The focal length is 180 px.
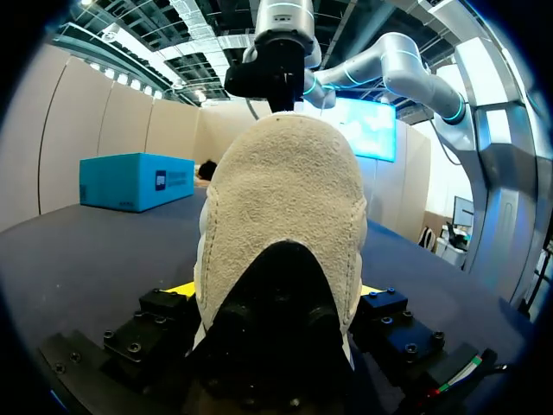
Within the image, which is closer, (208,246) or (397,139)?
(208,246)

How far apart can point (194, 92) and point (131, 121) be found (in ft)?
12.925

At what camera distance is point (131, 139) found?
63.54 inches

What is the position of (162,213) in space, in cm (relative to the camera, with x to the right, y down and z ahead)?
(-25.8, 0.5, 36.4)

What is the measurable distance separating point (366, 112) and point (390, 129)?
31.4 cm

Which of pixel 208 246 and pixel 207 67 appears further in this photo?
pixel 207 67

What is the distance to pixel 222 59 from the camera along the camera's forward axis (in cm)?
301.1

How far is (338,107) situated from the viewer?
1663 millimetres

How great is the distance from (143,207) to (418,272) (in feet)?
1.829

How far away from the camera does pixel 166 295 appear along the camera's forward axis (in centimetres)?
6.6

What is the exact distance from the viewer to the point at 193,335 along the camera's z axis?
2.60 inches

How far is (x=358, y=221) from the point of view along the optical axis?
0.203ft

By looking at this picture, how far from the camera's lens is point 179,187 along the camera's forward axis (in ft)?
1.824

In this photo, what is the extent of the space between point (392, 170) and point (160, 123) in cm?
317.0

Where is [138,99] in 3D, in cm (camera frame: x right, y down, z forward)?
(-170.5, -139.7, 147.5)

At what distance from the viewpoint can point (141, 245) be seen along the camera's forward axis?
0.200 m

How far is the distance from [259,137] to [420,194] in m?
3.080

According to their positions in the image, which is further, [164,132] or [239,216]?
[164,132]

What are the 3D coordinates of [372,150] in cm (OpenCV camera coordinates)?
(101.3, -63.8, 162.5)

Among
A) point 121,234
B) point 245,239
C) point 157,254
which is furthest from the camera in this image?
point 121,234

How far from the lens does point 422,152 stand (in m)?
2.012

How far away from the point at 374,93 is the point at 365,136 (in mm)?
2845

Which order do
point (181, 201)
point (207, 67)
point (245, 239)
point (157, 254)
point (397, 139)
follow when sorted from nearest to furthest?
point (245, 239) < point (157, 254) < point (181, 201) < point (397, 139) < point (207, 67)
